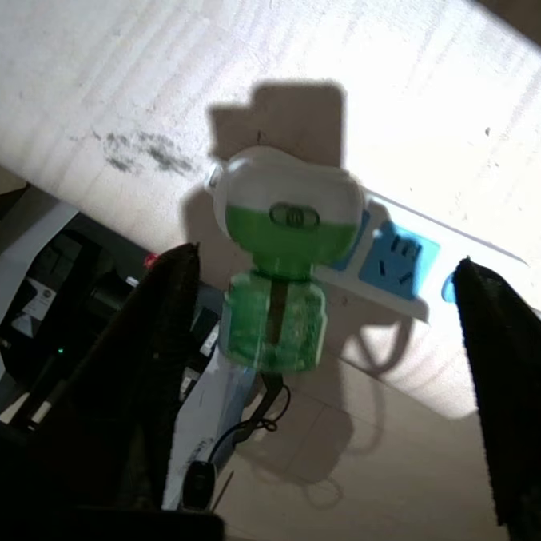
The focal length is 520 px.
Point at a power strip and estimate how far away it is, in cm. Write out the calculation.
Location: (407, 252)
Endpoints: (405, 314), (443, 225)
Size in pixels = sqrt((443 - 405)**2 + (314 - 225)**2) = 97 px
True size ~ 5.7 cm
Depth = focal length * true size / size in pixels = 520 * 5.7 / 97 = 30.6 cm
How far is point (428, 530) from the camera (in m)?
1.370
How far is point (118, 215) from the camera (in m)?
0.323
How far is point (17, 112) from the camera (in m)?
0.312
